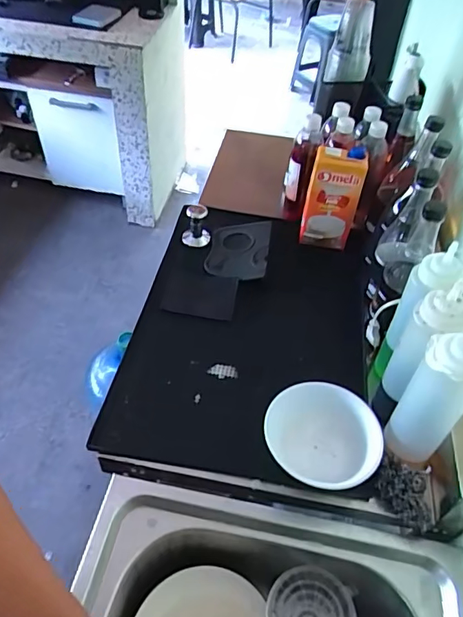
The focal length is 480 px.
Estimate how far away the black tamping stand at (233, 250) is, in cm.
97.0
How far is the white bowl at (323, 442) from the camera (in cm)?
67.1
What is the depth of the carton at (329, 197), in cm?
95.5
